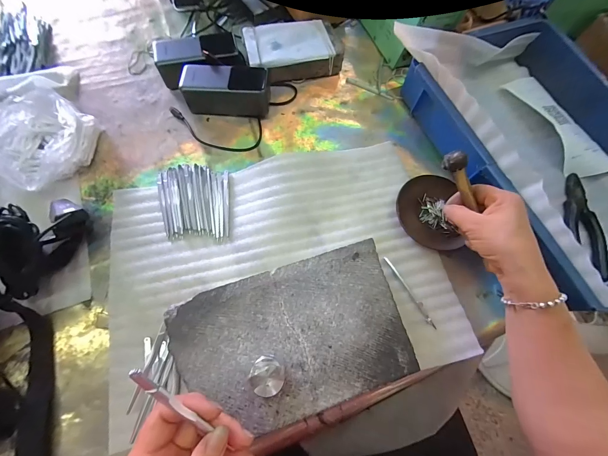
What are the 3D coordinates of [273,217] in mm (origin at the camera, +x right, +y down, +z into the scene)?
(-42, -14, 394)

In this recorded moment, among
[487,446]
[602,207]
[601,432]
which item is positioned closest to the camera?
[601,432]

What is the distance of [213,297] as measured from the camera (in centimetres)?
30.9

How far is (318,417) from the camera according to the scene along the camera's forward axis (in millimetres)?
327

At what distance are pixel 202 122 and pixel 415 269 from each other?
1.305 ft

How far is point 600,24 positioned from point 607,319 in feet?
3.024

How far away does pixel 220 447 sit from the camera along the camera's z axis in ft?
0.663

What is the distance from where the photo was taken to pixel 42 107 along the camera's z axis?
1.374ft

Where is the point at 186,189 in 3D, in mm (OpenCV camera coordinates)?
(-170, -55, 405)

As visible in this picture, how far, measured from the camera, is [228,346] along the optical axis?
0.964ft

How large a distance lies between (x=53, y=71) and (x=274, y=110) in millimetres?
367

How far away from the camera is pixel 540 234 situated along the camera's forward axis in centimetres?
33.4

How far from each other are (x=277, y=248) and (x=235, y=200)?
9.5cm

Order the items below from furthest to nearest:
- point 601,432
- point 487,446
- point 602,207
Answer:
point 487,446 → point 602,207 → point 601,432

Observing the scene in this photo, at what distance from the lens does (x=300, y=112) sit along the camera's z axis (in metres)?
0.475

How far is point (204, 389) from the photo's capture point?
0.915 ft

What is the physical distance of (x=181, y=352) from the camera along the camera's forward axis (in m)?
0.289

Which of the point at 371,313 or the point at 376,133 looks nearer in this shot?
the point at 371,313

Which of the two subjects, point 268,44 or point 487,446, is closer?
point 268,44

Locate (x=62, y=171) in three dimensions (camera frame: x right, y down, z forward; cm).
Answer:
(-33.7, -7.9, 39.2)

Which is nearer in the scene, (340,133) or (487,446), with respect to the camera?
(340,133)

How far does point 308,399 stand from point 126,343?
228 mm

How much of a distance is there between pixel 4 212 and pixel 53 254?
7.0 centimetres
